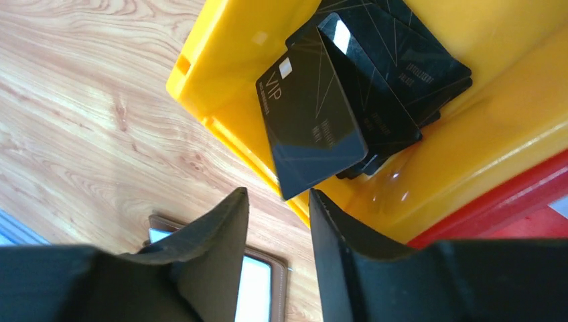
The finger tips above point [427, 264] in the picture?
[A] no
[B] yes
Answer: [B]
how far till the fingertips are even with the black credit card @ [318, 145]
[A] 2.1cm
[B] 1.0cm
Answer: [B]
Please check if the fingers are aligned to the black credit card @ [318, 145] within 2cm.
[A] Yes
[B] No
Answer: [B]
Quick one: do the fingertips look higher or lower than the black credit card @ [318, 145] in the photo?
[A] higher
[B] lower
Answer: [B]
